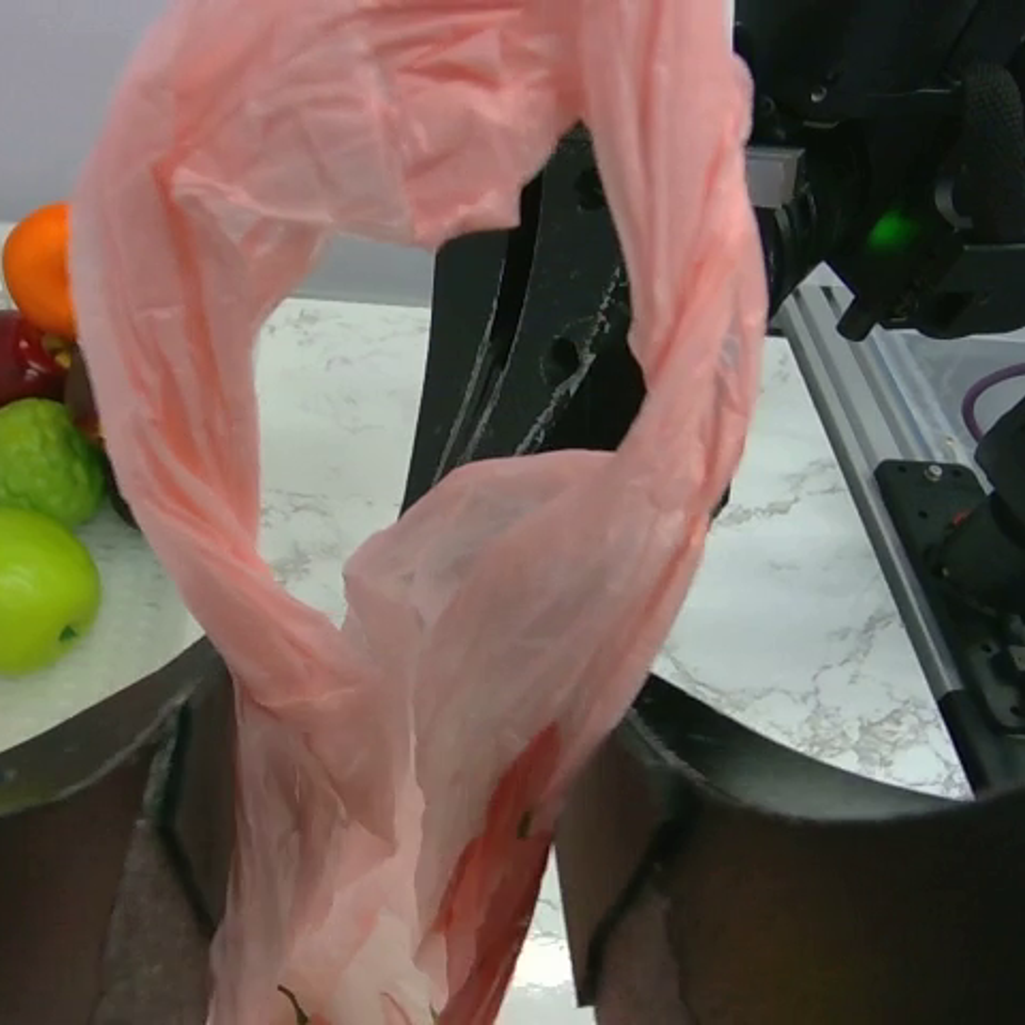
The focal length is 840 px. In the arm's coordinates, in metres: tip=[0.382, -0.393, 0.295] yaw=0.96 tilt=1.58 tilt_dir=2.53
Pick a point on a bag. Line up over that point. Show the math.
Bag: pixel (389, 150)
Going straight down, the gripper lands at: (400, 620)
Offset right in the image ≈ -0.003 m
Offset up in the image ≈ 0.006 m
Image right, in the arm's axes = (cos(yaw), sin(yaw)) = (cos(0.96), sin(0.96)) = (0.574, 0.819)
Image up, in the arm's axes = (-sin(yaw), cos(yaw)) = (-0.819, 0.574)
Move = offset right · image right + offset up · image up = -0.003 · (0.574, 0.819) + 0.006 · (-0.819, 0.574) = (-0.007, 0.001) m
Target = tip + move = (0.382, -0.393) + (-0.007, 0.001) = (0.375, -0.392) m
Distance to move = √((-0.007)² + 0.001²) = 0.007 m
Lined up before moving (within 0.02 m)? 0.007 < 0.02, so yes
